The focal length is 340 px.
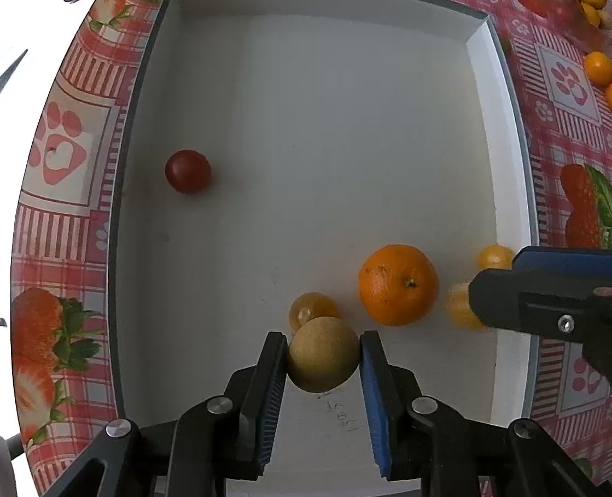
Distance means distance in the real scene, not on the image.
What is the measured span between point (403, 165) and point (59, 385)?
0.242 m

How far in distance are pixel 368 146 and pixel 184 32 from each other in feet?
0.483

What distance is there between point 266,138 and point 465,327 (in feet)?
0.516

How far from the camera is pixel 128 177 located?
149mm

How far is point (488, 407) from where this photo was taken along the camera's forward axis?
0.175m

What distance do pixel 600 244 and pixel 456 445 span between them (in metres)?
0.248

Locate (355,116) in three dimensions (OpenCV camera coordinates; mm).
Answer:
(28, -77, 186)

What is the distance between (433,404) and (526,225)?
13.5cm

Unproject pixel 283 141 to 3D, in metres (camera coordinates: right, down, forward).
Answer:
(-0.013, -0.059, 0.181)

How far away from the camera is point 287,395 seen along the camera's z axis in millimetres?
166

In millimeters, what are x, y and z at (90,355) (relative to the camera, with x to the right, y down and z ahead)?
(-125, 60, 159)

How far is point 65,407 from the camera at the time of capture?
147mm

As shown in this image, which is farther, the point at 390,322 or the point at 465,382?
the point at 465,382

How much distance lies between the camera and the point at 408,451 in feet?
0.227

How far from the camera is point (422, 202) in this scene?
18.4 centimetres

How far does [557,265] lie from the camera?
11.0 centimetres

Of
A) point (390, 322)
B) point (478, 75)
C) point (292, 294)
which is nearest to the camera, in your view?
point (390, 322)

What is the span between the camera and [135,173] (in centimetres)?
15.8

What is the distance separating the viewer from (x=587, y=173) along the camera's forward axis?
0.202m

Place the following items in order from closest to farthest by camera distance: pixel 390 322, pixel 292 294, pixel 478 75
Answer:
pixel 390 322 → pixel 292 294 → pixel 478 75

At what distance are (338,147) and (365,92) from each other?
0.141 ft

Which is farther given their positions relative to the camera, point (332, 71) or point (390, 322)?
point (332, 71)

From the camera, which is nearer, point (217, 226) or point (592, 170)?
point (217, 226)
